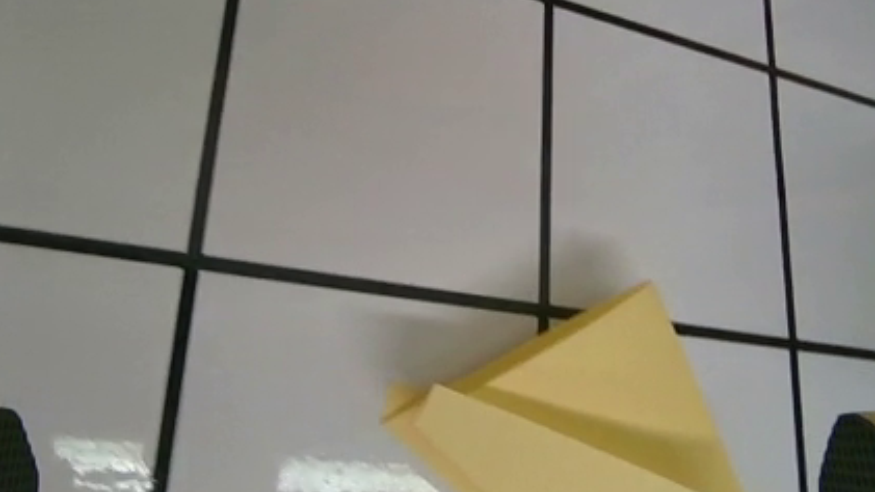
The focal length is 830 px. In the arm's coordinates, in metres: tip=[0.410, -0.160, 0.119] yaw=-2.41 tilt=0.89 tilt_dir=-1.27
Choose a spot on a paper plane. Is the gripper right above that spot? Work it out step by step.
Paper plane: pixel (578, 441)
Going straight down, the gripper lands at: (203, 436)
Error right in the image ≈ 0.085 m
Error up in the image ≈ -0.001 m
Image right, in the arm's axes = (cos(yaw), sin(yaw)) = (cos(-2.41), sin(-2.41)) = (-0.744, -0.668)
Image up, in the arm's axes = (-sin(yaw), cos(yaw)) = (0.668, -0.744)
Move = error right × image right + error up × image up = 0.085 × (-0.744, -0.668) + (-0.001) × (0.668, -0.744) = (-0.064, -0.056) m
Goal = tip + move = (0.410, -0.160) + (-0.064, -0.056) = (0.346, -0.216) m
Distance to move = √((-0.064)² + (-0.056)²) = 0.085 m
Lined up (within 0.02 m)? 0.085 ≥ 0.02, so no
